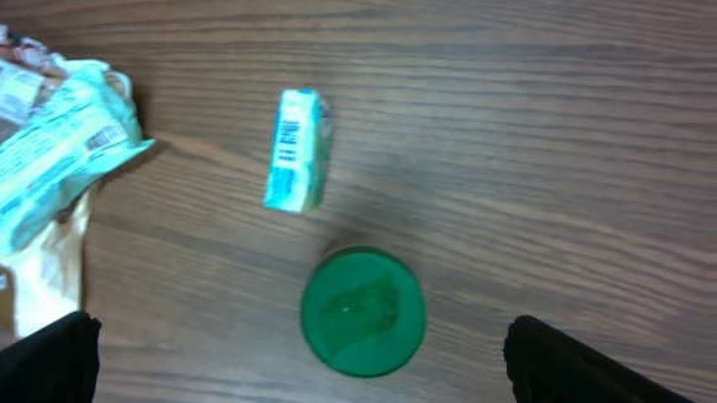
(1) Which of the green lid at (362, 308) and the small teal box at (304, 130) has the smaller distance to the fingertips?
1: the small teal box
2: the green lid
Solution: 2
